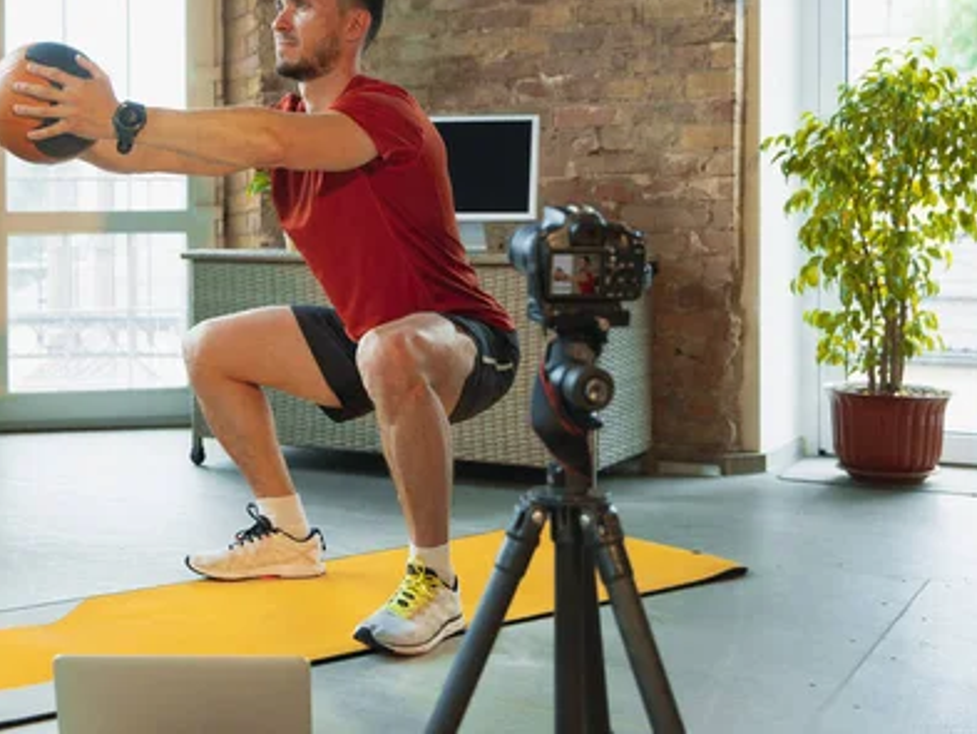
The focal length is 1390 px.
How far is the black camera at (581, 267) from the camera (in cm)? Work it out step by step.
Opposite edges: (513, 265), (654, 265)
Real size ~ 15.3 cm
Apparent size = 654 - 513 = 141 px
Distance = focal length * real size / apparent size = 1390 * 15.3 / 141 = 150.8 cm
